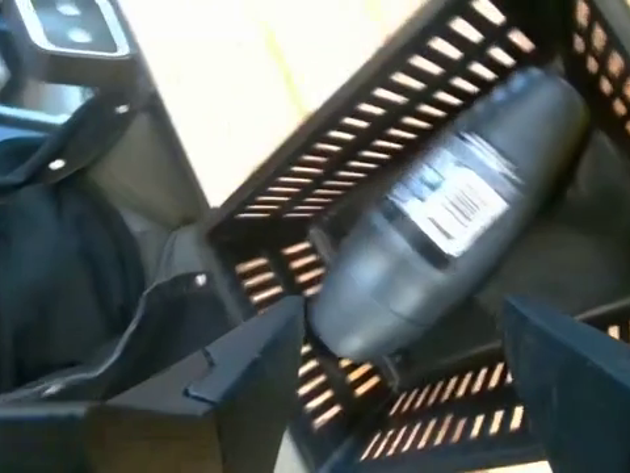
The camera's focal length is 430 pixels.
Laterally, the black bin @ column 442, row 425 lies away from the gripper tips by 1.6 centimeters right.
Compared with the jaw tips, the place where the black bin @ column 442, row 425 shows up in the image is lower.
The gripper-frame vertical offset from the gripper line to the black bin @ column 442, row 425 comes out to 5.9 centimeters down.
